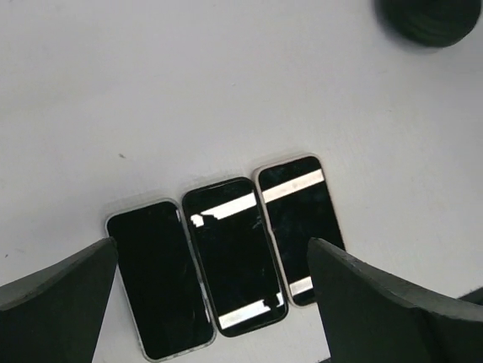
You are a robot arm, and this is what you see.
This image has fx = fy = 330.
Measured from the fingertips, the phone at <231, 241> is 17.8cm away.
